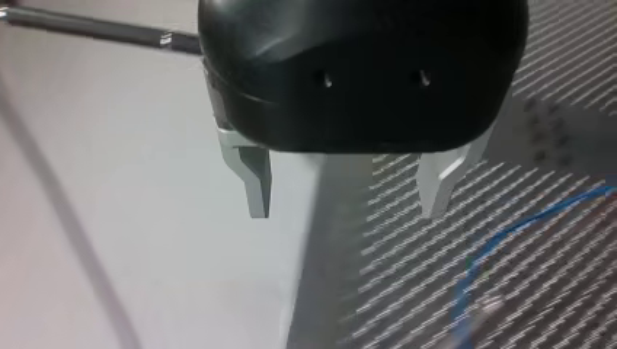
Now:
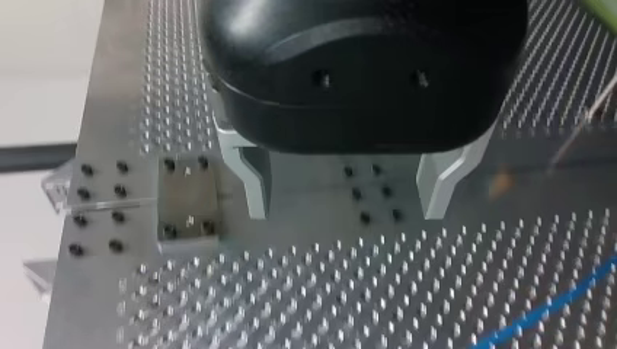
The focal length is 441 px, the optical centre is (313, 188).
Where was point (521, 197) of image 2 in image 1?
out of view
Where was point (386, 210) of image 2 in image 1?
[551, 157]
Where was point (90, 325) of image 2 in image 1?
[344, 167]
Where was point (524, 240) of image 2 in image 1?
out of view
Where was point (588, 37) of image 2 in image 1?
out of view
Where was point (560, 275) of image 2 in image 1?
out of view
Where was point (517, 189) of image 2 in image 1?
out of view
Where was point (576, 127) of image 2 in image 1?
out of view
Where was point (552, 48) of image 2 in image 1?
out of view
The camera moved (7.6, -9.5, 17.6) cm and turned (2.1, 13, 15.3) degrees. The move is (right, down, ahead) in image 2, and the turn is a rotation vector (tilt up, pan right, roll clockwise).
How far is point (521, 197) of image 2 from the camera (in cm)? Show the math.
In image 1: out of view, so can't triangulate
Depth by eye ≈ 44.5 cm
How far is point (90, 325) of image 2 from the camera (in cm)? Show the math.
In image 1: (344, 167)
Lens distortion: small
Without the rotation = (344, 167) rotated by (-2.1, -13, -15.3) degrees = (240, 189)
Shift in x = 240 − 90 = 150 px
Pixels from centre = 240 − 313 = -73 px
Depth = (focal length × move right − pixels from centre × move ahead) / shift = (441 × 7.6 − (-73) × 17.6) / 150 = (3351.6 − (-1284.8)) / 150 = 4636.4 / 150 = 30.9 cm
